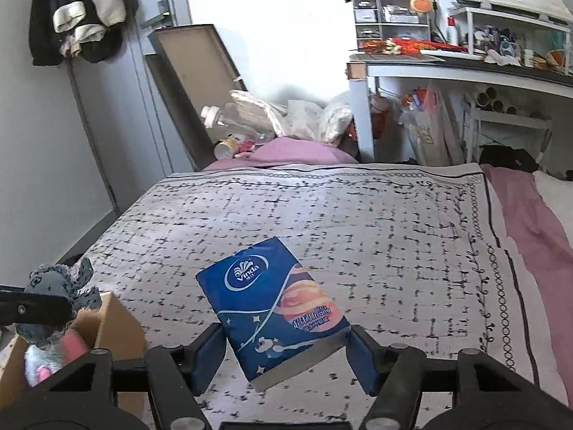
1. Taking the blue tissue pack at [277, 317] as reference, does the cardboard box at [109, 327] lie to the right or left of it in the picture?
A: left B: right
A
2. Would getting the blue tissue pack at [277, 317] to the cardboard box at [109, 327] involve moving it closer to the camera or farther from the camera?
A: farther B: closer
A
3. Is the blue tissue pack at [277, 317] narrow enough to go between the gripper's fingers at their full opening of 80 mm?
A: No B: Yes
B
